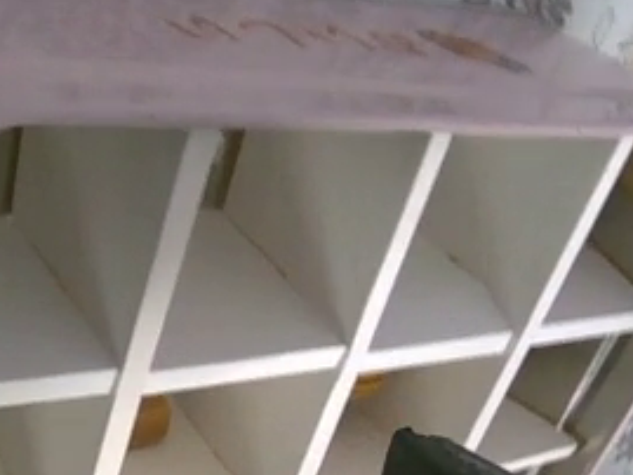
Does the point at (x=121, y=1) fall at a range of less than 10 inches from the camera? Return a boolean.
True
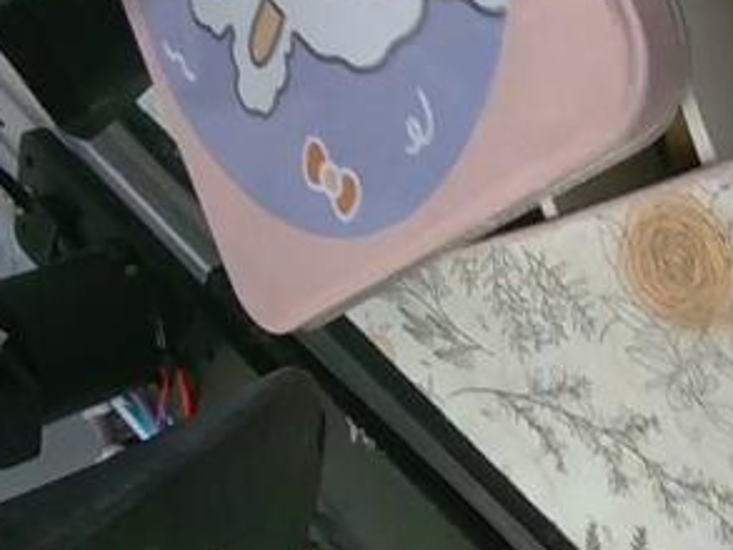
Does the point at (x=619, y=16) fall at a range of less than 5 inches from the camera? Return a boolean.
False
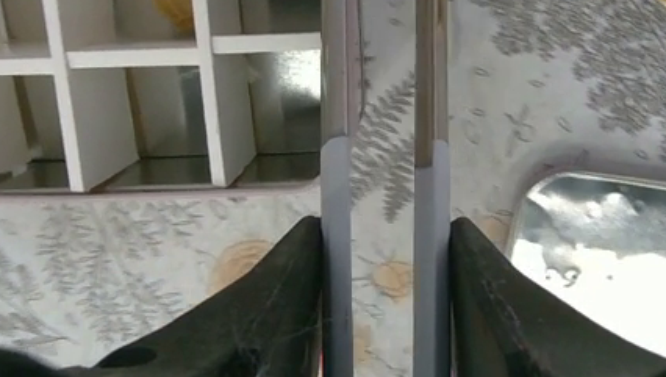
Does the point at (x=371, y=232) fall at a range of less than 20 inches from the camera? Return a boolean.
True
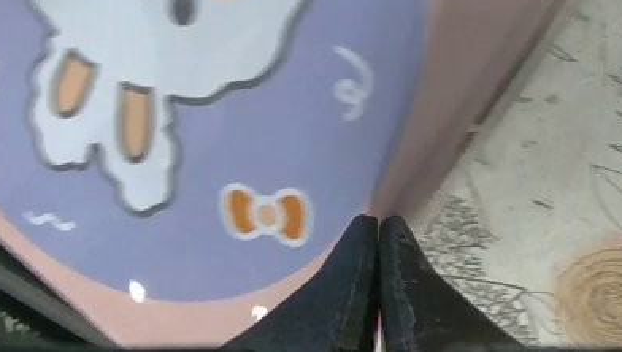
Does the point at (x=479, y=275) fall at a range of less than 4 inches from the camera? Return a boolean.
False
